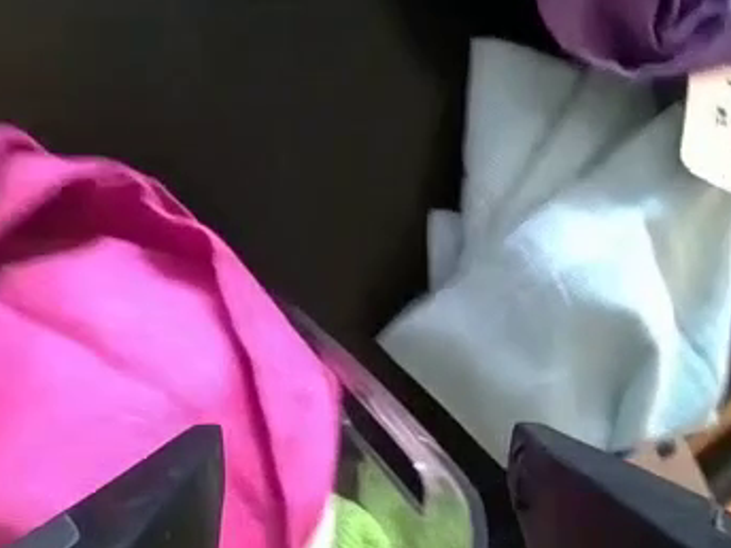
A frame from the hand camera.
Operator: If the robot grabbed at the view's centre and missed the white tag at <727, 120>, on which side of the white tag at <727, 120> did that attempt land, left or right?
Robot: Left
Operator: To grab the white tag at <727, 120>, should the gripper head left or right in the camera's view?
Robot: Right
